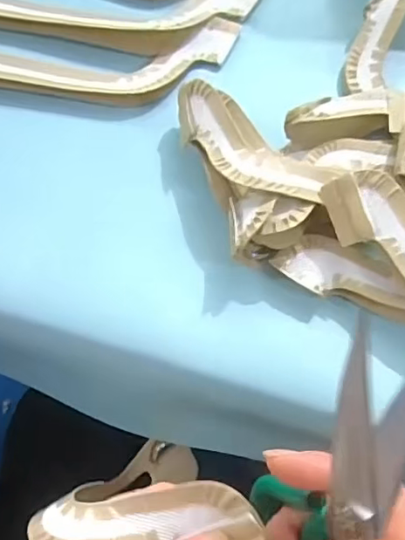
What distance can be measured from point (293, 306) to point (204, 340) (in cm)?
5.6

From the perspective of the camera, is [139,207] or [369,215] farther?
[139,207]

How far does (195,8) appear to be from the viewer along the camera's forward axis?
0.426 metres

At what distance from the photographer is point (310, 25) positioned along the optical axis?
1.414ft

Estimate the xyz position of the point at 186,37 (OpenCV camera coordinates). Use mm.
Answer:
(-12, -161, 419)

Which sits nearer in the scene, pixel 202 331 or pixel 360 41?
pixel 202 331

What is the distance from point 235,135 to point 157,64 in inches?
3.93

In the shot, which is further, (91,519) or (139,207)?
(139,207)

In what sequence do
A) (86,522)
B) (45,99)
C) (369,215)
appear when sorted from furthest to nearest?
(45,99), (369,215), (86,522)

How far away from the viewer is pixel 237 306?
1.085ft

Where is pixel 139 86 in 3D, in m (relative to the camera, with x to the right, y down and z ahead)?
(-0.043, -0.122, 0.399)

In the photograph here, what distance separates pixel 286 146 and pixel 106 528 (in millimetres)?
260

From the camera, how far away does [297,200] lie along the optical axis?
329 mm

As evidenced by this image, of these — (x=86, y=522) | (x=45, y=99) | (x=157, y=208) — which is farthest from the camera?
(x=45, y=99)

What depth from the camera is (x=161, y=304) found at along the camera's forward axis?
1.108 feet

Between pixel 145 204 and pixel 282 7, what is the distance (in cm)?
18.7

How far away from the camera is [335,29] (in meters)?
0.431

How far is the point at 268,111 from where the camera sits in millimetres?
401

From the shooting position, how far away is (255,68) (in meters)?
0.415

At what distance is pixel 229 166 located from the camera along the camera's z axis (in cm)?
33.4

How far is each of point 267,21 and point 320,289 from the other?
0.707 ft

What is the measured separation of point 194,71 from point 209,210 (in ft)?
0.360

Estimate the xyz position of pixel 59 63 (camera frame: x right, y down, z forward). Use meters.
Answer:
(-0.100, -0.142, 0.412)
